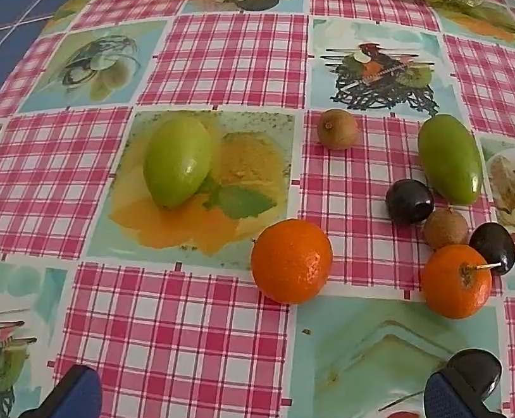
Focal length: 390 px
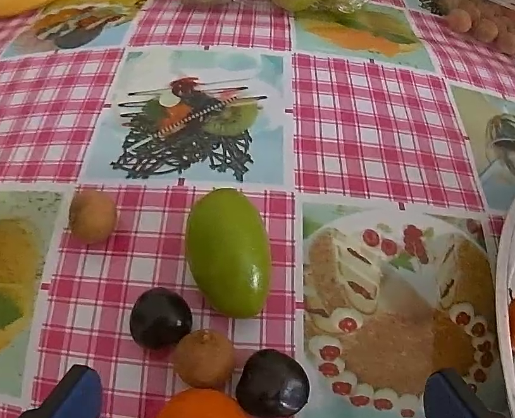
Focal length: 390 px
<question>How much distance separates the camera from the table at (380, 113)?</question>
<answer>~243 millimetres</answer>
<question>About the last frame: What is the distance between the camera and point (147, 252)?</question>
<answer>~183 millimetres</answer>
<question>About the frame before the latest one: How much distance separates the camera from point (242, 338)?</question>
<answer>~180 millimetres</answer>
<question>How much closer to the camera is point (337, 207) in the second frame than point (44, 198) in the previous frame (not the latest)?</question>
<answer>30 millimetres</answer>
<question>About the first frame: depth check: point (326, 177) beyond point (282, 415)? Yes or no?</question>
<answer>yes</answer>
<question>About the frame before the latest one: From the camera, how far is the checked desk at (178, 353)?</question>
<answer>~177 millimetres</answer>
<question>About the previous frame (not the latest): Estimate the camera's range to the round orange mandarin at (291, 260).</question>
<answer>~166 millimetres</answer>
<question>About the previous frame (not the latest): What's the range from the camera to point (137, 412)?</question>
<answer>~161 millimetres</answer>
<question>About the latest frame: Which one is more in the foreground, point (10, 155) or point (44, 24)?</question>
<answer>point (10, 155)</answer>
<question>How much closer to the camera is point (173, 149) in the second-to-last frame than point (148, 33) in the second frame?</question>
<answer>69 millimetres</answer>
